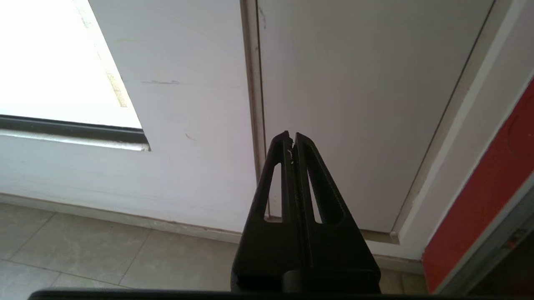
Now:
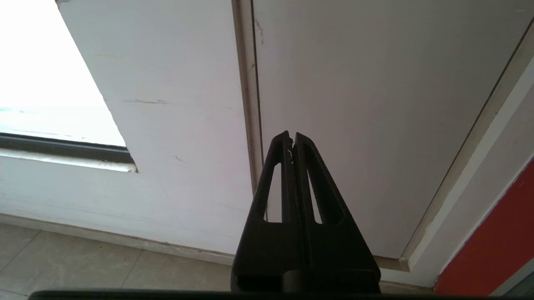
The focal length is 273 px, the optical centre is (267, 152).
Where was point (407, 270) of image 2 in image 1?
[397, 243]
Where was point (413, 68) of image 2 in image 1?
[395, 49]
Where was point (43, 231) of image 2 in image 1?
[57, 213]
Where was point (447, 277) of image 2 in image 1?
[433, 247]
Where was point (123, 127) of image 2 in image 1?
[139, 107]
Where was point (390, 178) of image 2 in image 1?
[379, 153]
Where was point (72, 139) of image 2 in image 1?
[89, 122]
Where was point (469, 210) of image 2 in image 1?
[449, 180]
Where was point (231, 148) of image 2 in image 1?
[236, 125]
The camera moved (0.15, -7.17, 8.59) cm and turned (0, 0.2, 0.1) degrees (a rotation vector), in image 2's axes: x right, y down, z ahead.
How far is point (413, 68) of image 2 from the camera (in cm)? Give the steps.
Match in image 1: (395, 49)
Lens distortion: small
Corrected for the turn = (395, 49) rotated by (0, -0.2, -0.1) degrees = (394, 49)
Parallax in x = 394 - 413 = -19 px
Pixels from centre = 394 - 267 = 127 px
Depth = (focal length · move right - pixels from centre · move ahead) / parallax = (273 · 0.15 - 127 · 8.59) / (-19) = (40.95 - 1090.93) / (-19) = -1049.98 / (-19) = 55.3 cm
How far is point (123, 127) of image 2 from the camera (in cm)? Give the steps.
Match in image 1: (139, 107)
Lens distortion: small
Corrected for the turn = (139, 107) rotated by (0, -0.2, -0.1) degrees = (138, 107)
Parallax in y = 107 - 127 = -20 px
Pixels from centre = 107 - 152 = -45 px
Depth = (focal length · move down - pixels from centre · move ahead) / parallax = (273 · (-7.17) - (-45) · 8.59) / (-20) = (-1957.41 - (-386.55)) / (-20) = -1570.86 / (-20) = 78.5 cm
